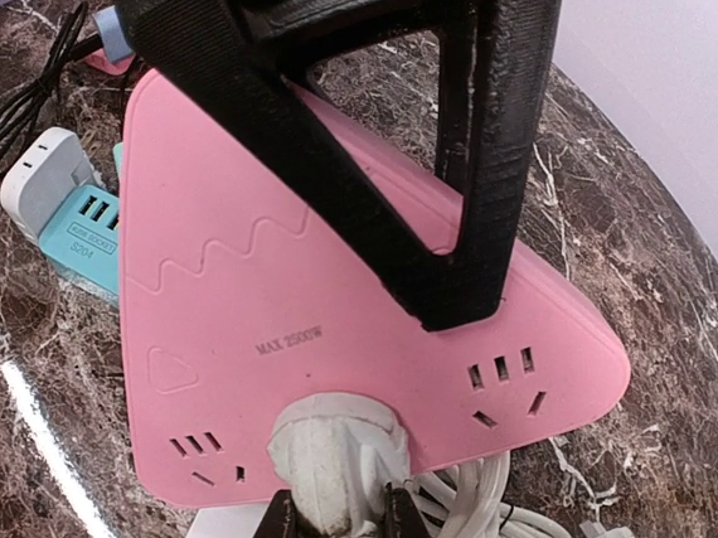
Q1. If the image gets a direction arrow showing which way the teal power strip seen at [79, 237] must move to reach the gripper, does it point left or right? Answer in JSON.
A1. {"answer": "right"}

Q2. To push the grey-white adapter seen at [54, 165] off the nearer of the photo's left and right edges, which side of it do I poke, right or left? Answer in JSON.
A2. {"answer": "right"}

